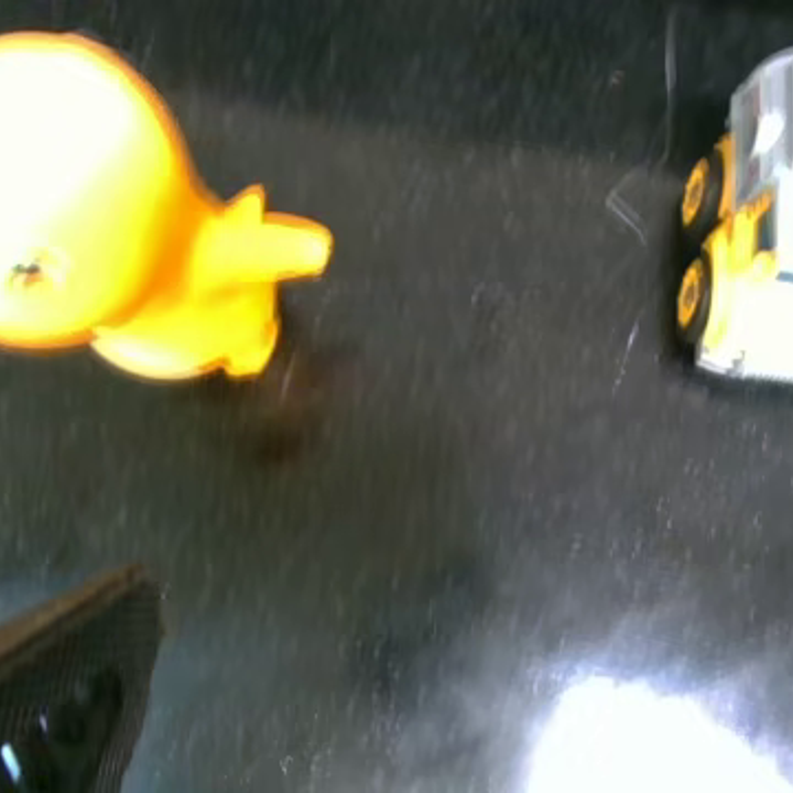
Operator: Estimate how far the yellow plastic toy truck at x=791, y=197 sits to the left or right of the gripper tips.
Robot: Right by 9.6 cm
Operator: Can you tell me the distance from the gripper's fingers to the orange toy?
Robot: 12.5 cm
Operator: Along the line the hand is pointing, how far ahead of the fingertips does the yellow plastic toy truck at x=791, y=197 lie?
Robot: 16.7 cm
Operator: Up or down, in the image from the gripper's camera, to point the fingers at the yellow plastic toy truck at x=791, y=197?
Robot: Up
